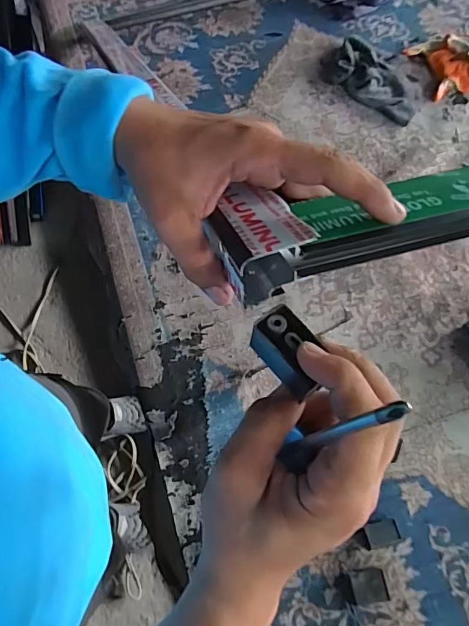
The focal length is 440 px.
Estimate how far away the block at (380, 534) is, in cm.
53.8
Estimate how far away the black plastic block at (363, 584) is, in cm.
51.5
